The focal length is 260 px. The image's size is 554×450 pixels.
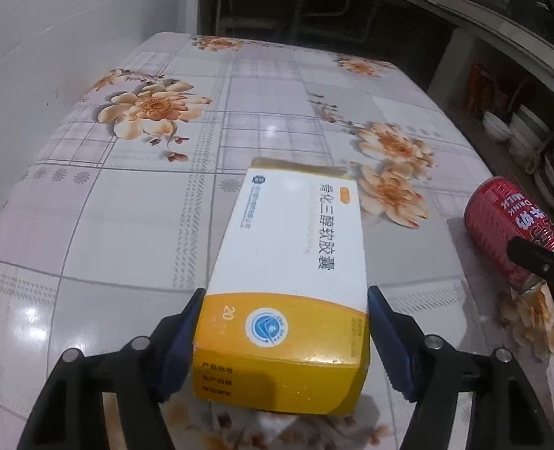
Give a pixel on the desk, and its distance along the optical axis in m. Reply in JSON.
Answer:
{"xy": [125, 228], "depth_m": 0.153}

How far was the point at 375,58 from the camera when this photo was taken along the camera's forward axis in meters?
1.117

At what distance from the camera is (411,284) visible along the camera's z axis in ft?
0.530

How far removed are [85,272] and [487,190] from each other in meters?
0.298

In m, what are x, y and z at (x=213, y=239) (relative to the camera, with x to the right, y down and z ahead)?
(-0.040, 0.009, 0.161)

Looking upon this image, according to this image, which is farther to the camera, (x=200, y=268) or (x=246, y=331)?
(x=200, y=268)

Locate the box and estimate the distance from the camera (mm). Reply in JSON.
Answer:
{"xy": [291, 279], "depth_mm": 109}

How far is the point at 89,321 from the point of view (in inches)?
4.45

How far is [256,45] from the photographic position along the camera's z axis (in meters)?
0.419

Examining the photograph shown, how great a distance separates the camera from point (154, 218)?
0.532 feet

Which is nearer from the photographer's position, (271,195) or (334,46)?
(271,195)

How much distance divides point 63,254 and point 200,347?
0.122m

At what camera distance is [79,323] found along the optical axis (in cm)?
11.0

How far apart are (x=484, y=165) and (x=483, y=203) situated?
0.641 feet

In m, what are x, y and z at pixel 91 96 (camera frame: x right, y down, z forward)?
(-0.223, -0.153, 0.227)

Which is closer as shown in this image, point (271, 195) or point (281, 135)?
point (271, 195)

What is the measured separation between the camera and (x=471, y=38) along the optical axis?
0.542 meters

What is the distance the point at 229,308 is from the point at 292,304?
0.082 feet

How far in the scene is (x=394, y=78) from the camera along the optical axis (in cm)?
42.2
